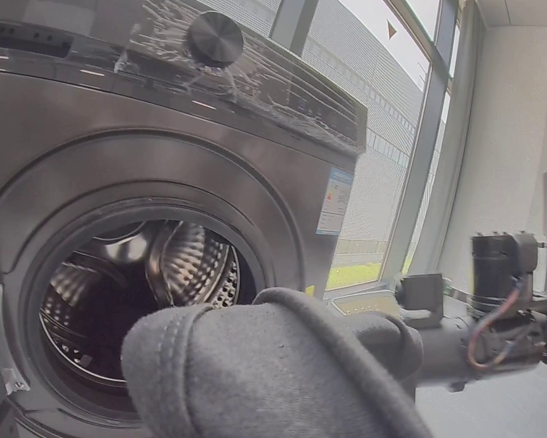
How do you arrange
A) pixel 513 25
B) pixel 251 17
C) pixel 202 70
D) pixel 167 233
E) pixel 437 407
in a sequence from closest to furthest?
pixel 202 70, pixel 167 233, pixel 437 407, pixel 251 17, pixel 513 25

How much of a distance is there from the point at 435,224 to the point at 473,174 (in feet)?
2.014

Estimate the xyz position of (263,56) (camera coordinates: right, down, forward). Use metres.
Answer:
(-0.017, -0.188, 0.273)

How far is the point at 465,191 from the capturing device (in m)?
1.886

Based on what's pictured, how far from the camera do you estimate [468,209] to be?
6.105 ft

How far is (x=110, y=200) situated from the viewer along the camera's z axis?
0.230m

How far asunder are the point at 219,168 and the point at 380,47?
5.109 feet

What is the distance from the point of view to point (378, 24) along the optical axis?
1.242 metres

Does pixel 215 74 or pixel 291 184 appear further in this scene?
pixel 291 184

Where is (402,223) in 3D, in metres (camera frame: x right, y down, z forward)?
(1.022, 0.034, 1.874)

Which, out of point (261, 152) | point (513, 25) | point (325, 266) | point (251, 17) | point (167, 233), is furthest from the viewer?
point (513, 25)

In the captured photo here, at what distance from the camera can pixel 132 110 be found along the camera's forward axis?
0.702 feet

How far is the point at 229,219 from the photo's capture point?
0.311m

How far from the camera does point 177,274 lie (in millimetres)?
607

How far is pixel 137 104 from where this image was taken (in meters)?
0.214

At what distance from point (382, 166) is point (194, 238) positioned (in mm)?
1370

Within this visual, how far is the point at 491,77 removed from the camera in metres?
1.688

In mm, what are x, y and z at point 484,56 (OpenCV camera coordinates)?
(1972, -1647, 1721)

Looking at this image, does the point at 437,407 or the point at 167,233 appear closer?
the point at 167,233

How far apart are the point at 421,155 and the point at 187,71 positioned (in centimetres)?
205.0

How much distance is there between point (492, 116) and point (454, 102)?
0.407 metres

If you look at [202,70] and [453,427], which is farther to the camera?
[453,427]

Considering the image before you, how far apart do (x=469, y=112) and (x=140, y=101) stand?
8.687 feet
